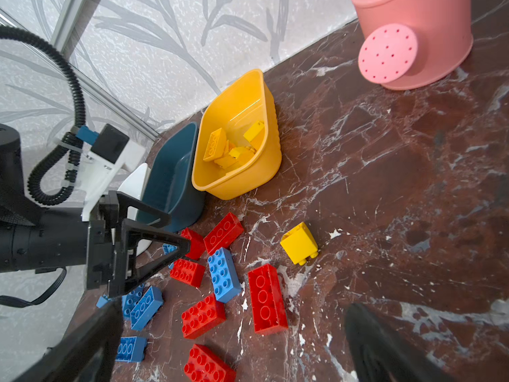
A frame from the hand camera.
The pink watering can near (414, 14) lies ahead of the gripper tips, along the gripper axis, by 8 inches.
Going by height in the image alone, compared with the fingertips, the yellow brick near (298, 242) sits higher.
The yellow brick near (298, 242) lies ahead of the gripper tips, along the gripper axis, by 6 inches.
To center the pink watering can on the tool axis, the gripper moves 7 inches right and 5 inches up.
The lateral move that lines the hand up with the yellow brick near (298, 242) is 3 inches right.
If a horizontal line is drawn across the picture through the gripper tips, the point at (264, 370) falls below it.
